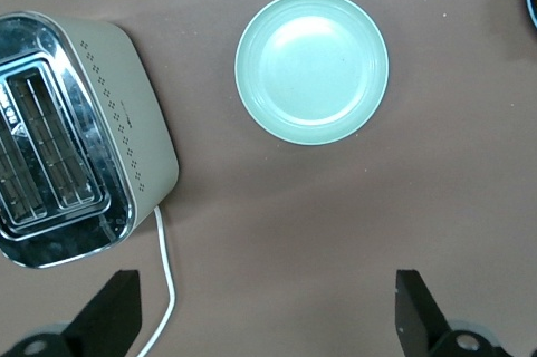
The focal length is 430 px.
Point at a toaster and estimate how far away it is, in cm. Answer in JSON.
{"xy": [54, 127], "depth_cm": 43.0}
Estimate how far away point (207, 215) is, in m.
0.620
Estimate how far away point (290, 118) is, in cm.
58.9
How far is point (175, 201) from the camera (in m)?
0.617
